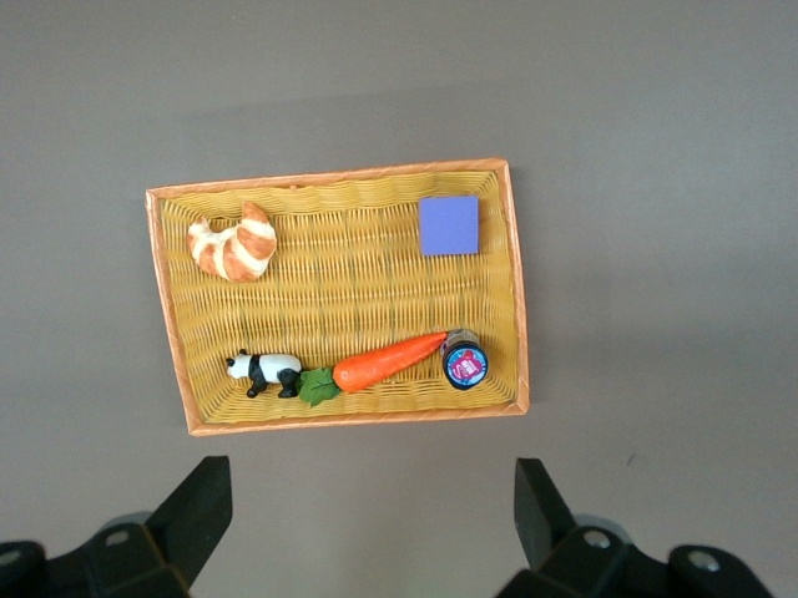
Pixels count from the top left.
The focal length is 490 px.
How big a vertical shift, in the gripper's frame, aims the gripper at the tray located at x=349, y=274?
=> Up by 6.1 cm
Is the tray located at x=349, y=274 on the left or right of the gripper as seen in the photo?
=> Left
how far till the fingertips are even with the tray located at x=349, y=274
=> 42.6 cm
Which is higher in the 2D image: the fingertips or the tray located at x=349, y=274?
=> The tray located at x=349, y=274
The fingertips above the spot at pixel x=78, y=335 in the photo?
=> No
